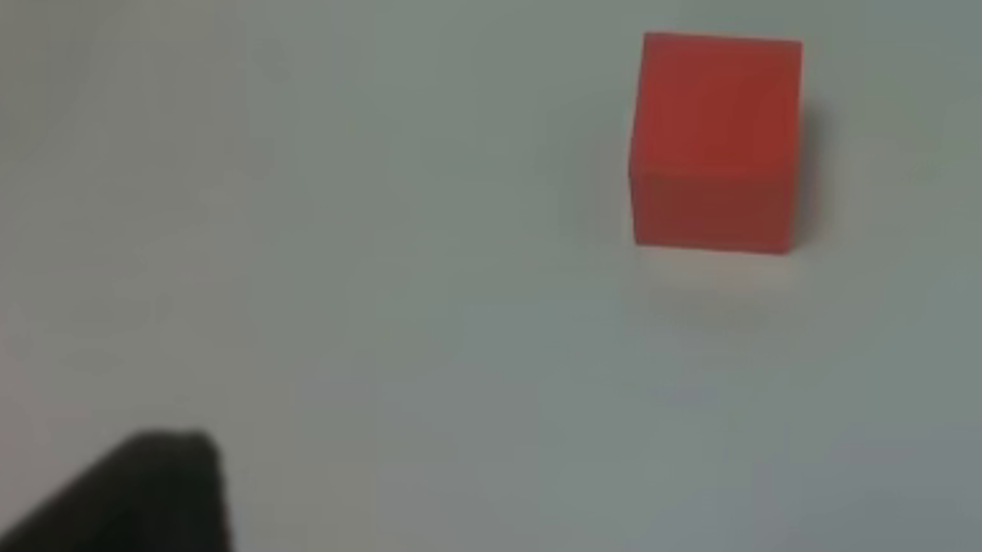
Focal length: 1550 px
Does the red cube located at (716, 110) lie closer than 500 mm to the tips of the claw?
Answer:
Yes
